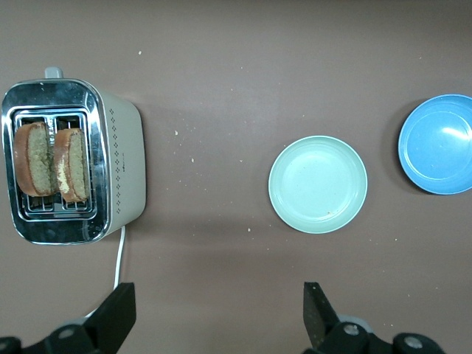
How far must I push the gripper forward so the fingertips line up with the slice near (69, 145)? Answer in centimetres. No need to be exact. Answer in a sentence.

The forward distance from the fingertips along the approach axis to the slice near (69, 145) is 22 cm.

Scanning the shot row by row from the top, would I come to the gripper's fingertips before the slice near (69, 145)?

No.

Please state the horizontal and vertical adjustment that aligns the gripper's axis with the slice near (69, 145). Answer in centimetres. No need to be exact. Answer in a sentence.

Lining the jaws up with the slice near (69, 145) requires a translation of 21 cm left and 9 cm up.

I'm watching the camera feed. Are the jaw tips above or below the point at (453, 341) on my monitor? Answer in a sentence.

The jaw tips appear above the point at (453, 341) in the image.

